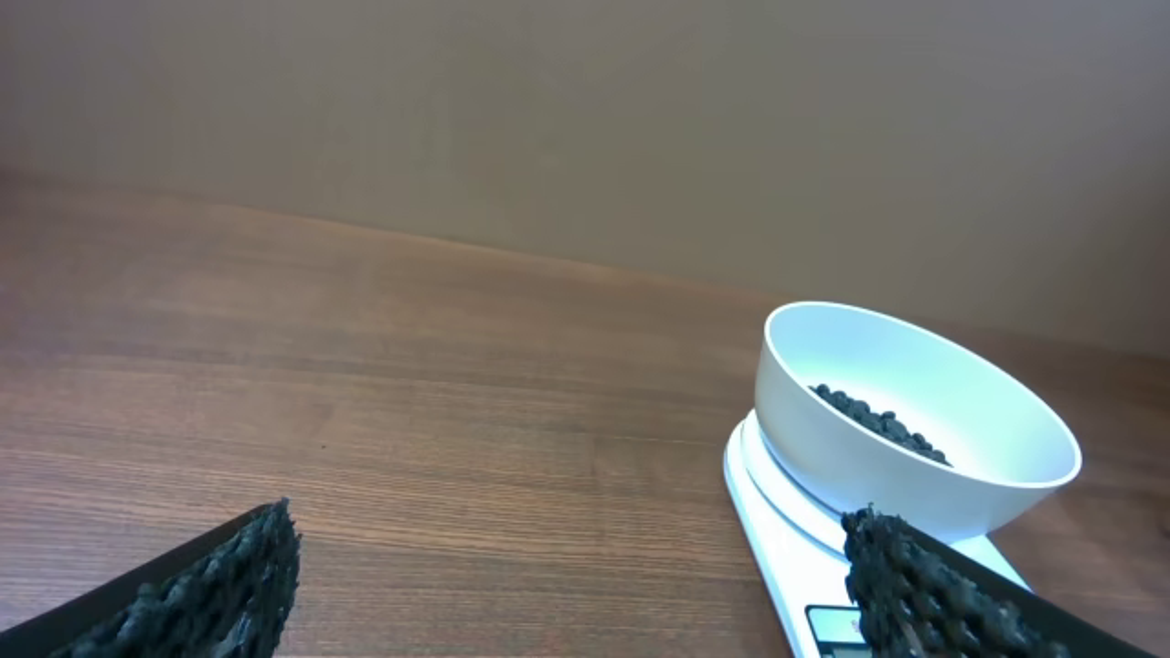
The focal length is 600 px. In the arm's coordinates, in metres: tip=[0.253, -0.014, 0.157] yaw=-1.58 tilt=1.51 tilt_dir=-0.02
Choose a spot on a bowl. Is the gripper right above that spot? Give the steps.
Bowl: at (838, 346)
Going straight down, the gripper lands: below the image
Gap right in the image ≈ 0.191 m
Gap up in the image ≈ 0.278 m
Image right, in the arm's axes = (cos(yaw), sin(yaw)) = (cos(-1.58), sin(-1.58)) = (-0.009, -1.000)
Image up, in the arm's axes = (-sin(yaw), cos(yaw)) = (1.000, -0.009)
Move = gap right × image right + gap up × image up = 0.191 × (-0.009, -1.000) + 0.278 × (1.000, -0.009) = (0.276, -0.194) m
New position = tip + move = (0.253, -0.014) + (0.276, -0.194) = (0.529, -0.208) m
Distance to move = √(0.276² + (-0.194)²) = 0.337 m
Lined up (within 0.02 m)? 0.337 ≥ 0.02, so no
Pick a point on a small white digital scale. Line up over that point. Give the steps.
Small white digital scale: at (794, 530)
Going straight down, the gripper lands: below the image
Gap right in the image ≈ 0.143 m
Gap up in the image ≈ 0.156 m
Image right, in the arm's axes = (cos(yaw), sin(yaw)) = (cos(-1.58), sin(-1.58)) = (-0.009, -1.000)
Image up, in the arm's axes = (-sin(yaw), cos(yaw)) = (1.000, -0.009)
Move = gap right × image right + gap up × image up = 0.143 × (-0.009, -1.000) + 0.156 × (1.000, -0.009) = (0.155, -0.144) m
New position = tip + move = (0.253, -0.014) + (0.155, -0.144) = (0.408, -0.158) m
Distance to move = √(0.155² + (-0.144)²) = 0.212 m
Lined up already (within 0.02 m)? 0.212 ≥ 0.02, so no
